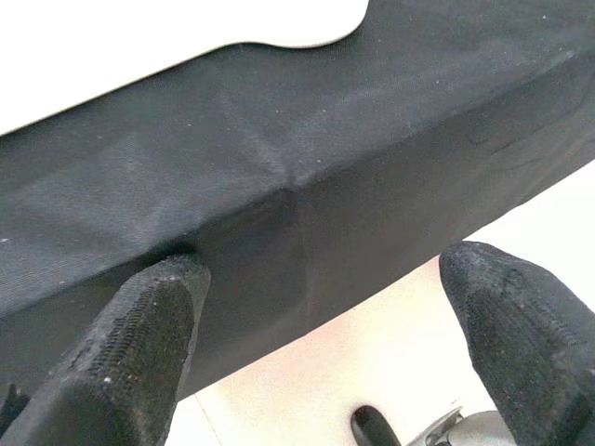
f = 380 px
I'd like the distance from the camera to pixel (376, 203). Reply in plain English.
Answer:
It's roughly 15.3 cm from the lens.
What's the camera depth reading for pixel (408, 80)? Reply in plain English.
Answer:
Close to 15.0 cm.
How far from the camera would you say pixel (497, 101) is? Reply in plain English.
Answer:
It's 15.6 cm away.
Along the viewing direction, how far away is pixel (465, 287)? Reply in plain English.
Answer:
The camera is 8.7 cm from pixel (465, 287).
